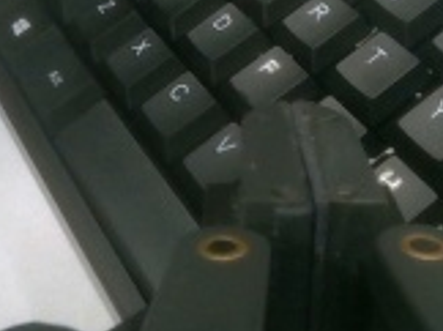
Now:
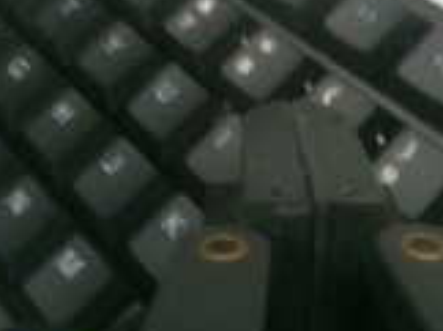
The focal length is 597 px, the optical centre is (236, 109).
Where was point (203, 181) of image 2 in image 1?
out of view
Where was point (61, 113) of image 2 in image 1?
[385, 184]
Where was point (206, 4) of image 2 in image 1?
out of view
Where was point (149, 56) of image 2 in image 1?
out of view
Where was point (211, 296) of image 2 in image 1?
on the gripper
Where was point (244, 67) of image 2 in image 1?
out of view
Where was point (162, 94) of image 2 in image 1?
out of view
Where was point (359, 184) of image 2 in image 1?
on the gripper
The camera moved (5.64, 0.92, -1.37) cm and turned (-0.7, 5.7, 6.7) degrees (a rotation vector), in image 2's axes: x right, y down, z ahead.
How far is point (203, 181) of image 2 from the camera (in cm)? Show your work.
Match in image 1: out of view, so can't triangulate
Depth by eye: about 11.3 cm
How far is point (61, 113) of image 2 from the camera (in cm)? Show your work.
Match in image 1: (385, 184)
Lens distortion: small
Corrected for the turn = (385, 184) rotated by (0.7, -5.7, -6.7) degrees = (330, 161)
Disparity in x = 330 - 61 = 269 px
Pixels from centre = 330 - 236 = 94 px
Depth = (focal length * move right - pixels from centre * move ahead) / disparity = (597 * 5.64 - 94 * (-1.37)) / 269 = (3367.08 - (-128.78)) / 269 = 3495.86 / 269 = 13.0 cm
